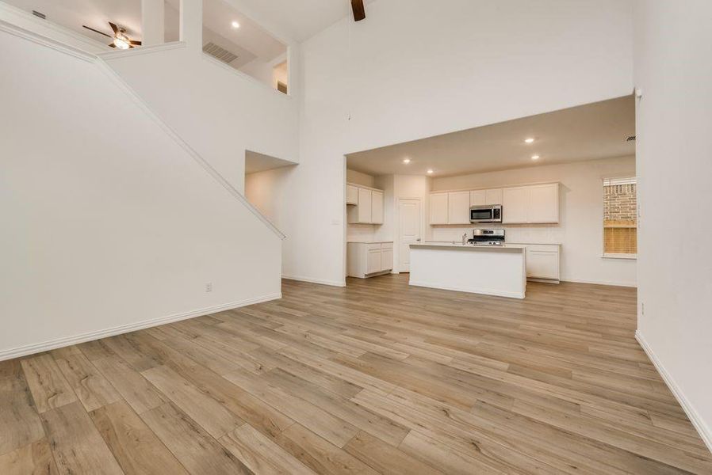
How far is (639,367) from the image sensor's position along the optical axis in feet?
7.24

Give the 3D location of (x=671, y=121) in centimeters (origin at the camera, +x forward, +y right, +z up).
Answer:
(190, 213, 78)

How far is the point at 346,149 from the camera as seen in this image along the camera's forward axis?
559cm

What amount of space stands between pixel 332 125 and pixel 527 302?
15.7ft

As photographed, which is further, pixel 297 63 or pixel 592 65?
pixel 297 63

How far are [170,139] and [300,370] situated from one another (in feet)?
9.91

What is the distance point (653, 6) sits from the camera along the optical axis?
7.48 ft

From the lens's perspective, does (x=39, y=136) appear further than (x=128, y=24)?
No

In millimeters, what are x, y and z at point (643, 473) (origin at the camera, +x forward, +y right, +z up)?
(1219, 1246, -1026)

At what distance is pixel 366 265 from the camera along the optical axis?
6.73 m

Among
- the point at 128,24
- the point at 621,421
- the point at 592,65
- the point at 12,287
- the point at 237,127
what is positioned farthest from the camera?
the point at 128,24

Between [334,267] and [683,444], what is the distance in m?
4.83

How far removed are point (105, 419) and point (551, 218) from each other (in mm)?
7492

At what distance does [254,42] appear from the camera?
22.1 ft

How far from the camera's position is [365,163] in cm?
648

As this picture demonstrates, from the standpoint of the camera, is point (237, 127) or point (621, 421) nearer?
point (621, 421)

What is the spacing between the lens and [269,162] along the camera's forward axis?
616cm

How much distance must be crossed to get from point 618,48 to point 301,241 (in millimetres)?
5689

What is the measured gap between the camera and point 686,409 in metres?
1.63

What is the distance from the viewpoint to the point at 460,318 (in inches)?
136

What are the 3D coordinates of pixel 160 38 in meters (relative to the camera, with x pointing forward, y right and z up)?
(4.77, -3.31, 3.38)

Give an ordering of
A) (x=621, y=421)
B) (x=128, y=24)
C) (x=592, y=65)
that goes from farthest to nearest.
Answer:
(x=128, y=24) → (x=592, y=65) → (x=621, y=421)

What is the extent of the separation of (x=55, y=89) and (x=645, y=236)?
5568 millimetres
